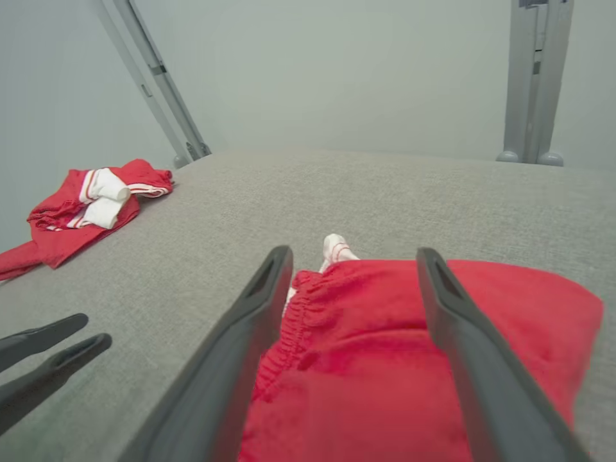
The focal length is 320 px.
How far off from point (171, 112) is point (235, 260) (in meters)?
0.949

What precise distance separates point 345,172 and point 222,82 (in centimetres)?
70.5

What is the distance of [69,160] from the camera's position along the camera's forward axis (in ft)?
2.844

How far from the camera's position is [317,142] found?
83.0cm

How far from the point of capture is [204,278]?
0.925 ft

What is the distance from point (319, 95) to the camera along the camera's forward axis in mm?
737

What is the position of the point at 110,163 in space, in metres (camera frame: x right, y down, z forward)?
(-0.547, -0.187, 0.935)

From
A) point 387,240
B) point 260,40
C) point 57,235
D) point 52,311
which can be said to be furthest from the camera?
point 260,40

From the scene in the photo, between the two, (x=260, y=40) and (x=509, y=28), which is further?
(x=260, y=40)

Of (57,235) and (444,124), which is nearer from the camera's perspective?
(57,235)

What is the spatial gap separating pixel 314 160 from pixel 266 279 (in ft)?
1.136

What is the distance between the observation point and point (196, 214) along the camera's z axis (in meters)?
0.384

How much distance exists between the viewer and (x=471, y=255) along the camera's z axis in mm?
204

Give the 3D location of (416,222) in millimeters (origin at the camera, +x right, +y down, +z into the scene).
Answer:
(89, -6, 250)

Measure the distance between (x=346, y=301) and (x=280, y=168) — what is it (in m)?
0.305

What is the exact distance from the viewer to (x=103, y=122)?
91.1 cm

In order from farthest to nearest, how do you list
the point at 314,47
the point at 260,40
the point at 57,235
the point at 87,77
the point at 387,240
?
the point at 87,77, the point at 260,40, the point at 314,47, the point at 57,235, the point at 387,240

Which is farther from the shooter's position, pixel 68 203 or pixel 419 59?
pixel 419 59

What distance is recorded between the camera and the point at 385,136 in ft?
2.265

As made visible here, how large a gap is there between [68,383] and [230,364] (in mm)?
254

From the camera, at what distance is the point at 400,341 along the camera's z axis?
129 millimetres

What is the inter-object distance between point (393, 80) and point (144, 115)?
2.493 feet

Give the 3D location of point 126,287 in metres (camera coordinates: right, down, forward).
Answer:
(-0.169, 0.053, 0.314)
